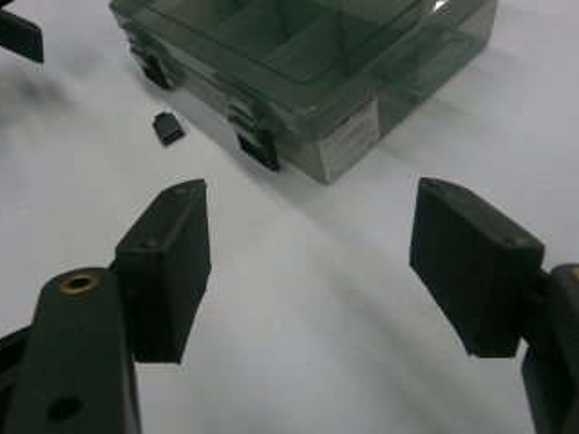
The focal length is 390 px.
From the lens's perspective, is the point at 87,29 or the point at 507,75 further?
the point at 87,29

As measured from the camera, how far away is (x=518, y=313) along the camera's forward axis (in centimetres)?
7.7

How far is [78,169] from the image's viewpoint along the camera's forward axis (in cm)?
23.9

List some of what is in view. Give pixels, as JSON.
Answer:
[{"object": "box", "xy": [308, 62]}]

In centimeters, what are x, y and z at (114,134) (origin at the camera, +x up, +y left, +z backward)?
(5.3, 11.2, -25.0)

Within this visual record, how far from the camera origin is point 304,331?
148 millimetres

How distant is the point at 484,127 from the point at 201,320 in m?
0.15

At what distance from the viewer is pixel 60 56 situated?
1.101ft

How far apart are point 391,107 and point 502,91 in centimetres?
5.9

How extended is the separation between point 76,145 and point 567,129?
0.27m

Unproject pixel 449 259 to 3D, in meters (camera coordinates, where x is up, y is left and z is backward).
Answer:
(-0.010, -0.036, -0.089)

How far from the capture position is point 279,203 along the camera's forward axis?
0.18 metres

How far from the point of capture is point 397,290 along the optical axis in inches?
5.83

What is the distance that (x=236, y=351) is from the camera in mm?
150

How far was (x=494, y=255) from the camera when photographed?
7.3cm

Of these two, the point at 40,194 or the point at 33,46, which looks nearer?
the point at 40,194

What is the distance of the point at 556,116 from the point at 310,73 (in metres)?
0.11
